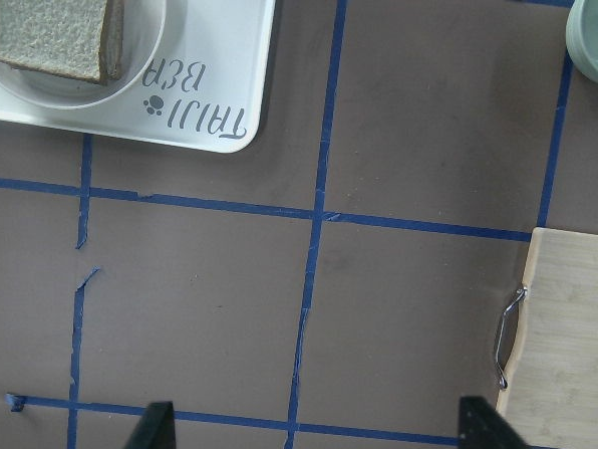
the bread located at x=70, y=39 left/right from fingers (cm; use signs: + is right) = -20.5
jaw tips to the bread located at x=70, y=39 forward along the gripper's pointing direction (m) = 0.293
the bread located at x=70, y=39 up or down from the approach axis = up
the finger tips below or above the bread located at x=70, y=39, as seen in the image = below
